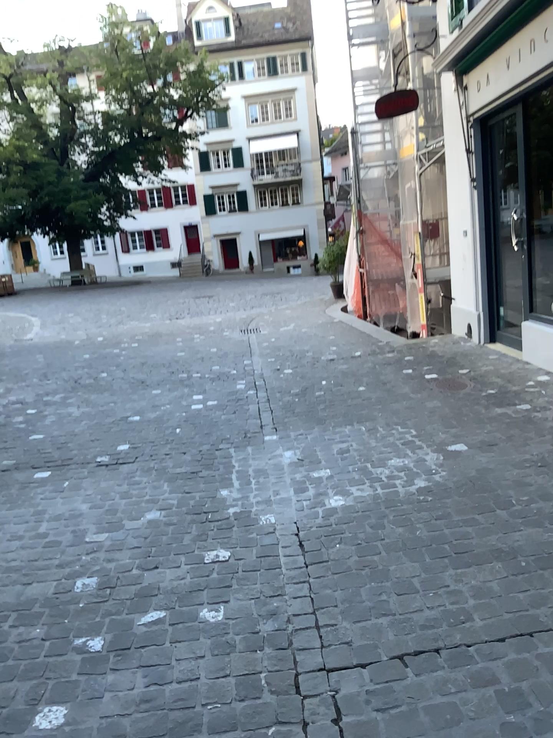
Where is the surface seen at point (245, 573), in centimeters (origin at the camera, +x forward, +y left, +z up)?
(256, 13, -89)

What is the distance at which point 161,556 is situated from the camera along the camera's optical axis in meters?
2.76

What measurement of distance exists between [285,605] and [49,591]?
3.33ft

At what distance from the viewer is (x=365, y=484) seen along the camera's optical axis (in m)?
3.34

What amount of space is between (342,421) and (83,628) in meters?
2.61

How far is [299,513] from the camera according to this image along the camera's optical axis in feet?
10.2

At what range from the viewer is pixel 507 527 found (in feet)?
8.68

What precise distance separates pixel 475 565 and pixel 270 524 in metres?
1.00

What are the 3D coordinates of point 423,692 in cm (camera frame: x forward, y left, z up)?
(178, -43, -96)

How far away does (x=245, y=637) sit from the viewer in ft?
7.04

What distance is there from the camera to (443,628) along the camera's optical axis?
80.9 inches

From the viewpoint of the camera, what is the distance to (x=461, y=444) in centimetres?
370

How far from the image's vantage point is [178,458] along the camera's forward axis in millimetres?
4062

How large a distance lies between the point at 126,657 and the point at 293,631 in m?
0.58

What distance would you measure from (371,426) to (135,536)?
75.6 inches

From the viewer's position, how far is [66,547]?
2.94 metres

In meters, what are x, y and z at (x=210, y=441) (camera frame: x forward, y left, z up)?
(4.37, 0.46, -0.57)
